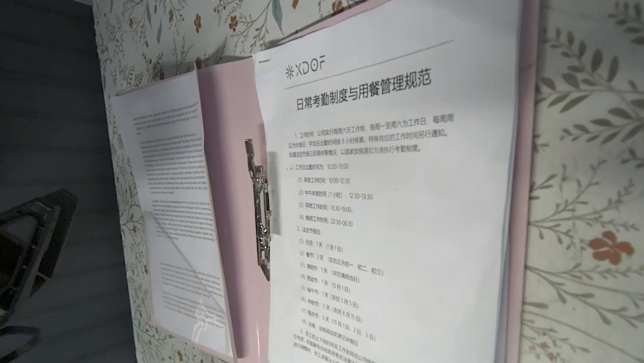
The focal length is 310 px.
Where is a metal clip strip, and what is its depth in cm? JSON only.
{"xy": [261, 208], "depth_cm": 29.4}
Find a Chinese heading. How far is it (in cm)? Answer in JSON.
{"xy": [364, 92], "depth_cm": 21.0}
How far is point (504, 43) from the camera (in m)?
0.15
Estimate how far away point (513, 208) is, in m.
0.16
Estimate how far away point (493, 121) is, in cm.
16.1
